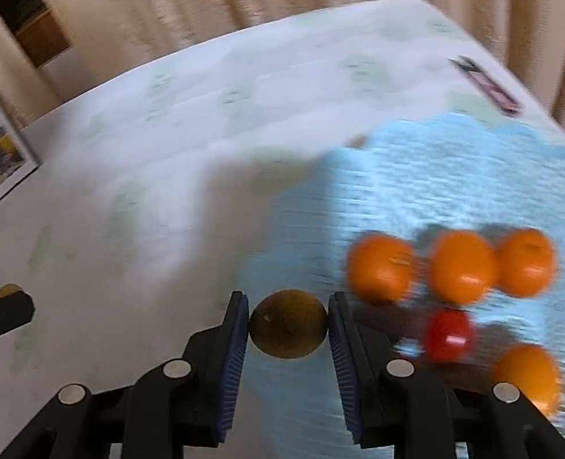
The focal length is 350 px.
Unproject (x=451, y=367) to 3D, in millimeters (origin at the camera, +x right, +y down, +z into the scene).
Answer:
(80, 66, 145)

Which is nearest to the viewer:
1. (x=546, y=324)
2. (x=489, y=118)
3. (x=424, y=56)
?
(x=546, y=324)

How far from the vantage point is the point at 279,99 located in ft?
1.079

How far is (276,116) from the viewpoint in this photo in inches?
12.41

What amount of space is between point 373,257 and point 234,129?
0.673 ft

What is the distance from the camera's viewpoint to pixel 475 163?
0.189 metres

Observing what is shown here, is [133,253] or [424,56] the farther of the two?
[424,56]

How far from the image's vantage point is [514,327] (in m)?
0.158

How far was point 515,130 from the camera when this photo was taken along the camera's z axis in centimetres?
16.8

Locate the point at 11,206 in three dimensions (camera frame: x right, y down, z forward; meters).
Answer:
(-0.390, -0.028, 0.397)

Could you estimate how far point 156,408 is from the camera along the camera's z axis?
0.065 meters

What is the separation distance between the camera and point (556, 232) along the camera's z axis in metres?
0.160

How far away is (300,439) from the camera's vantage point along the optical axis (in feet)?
0.540

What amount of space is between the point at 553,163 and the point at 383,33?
0.913 ft

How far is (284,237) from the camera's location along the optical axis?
0.180 metres

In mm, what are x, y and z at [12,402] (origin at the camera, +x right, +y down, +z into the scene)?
(-243, 159, 220)

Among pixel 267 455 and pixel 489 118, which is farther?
pixel 489 118

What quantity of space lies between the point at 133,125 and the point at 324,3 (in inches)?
16.42

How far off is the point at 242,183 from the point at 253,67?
181 millimetres

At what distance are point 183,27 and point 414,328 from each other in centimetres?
61.3

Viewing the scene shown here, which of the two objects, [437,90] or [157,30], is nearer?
[437,90]

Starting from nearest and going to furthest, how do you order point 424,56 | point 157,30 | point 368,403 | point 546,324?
1. point 368,403
2. point 546,324
3. point 424,56
4. point 157,30

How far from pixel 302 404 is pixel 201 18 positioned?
0.712 metres
